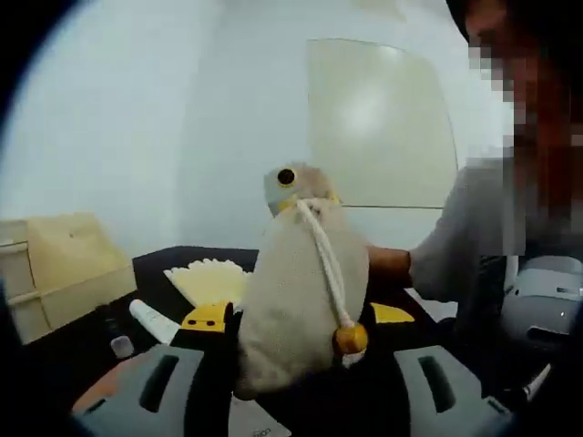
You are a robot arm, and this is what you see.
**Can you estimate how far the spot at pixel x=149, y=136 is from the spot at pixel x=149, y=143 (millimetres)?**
26 millimetres

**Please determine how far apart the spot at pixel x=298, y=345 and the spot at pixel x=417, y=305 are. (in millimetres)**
262 millimetres

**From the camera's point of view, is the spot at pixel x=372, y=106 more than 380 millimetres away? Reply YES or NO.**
YES

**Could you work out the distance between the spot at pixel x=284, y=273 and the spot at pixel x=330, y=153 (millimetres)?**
592 millimetres

